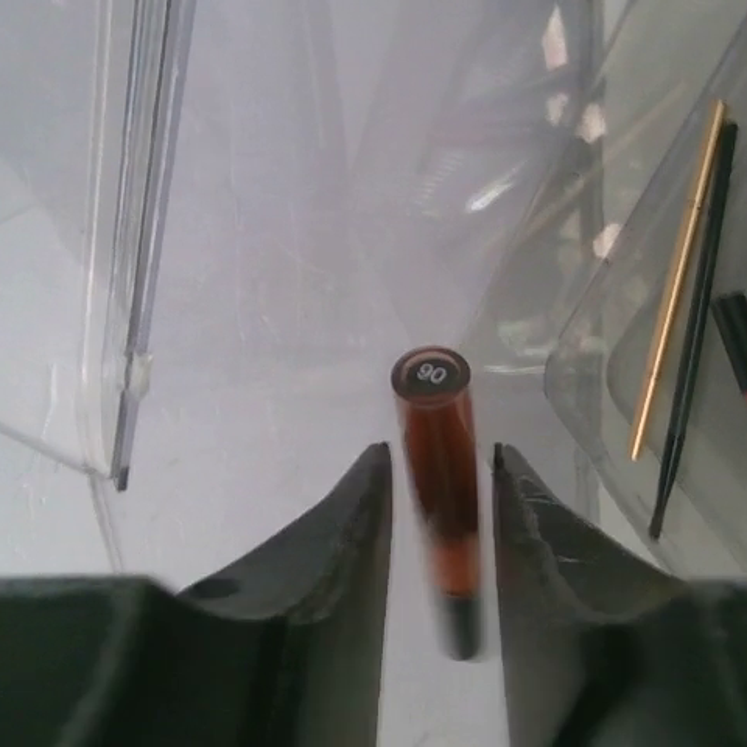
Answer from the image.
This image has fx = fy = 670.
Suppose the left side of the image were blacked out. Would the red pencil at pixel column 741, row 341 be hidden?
No

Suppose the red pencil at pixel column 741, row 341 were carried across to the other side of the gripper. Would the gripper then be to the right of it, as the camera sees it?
Yes

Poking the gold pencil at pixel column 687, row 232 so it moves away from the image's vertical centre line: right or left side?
Left

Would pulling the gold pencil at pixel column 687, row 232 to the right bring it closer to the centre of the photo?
No

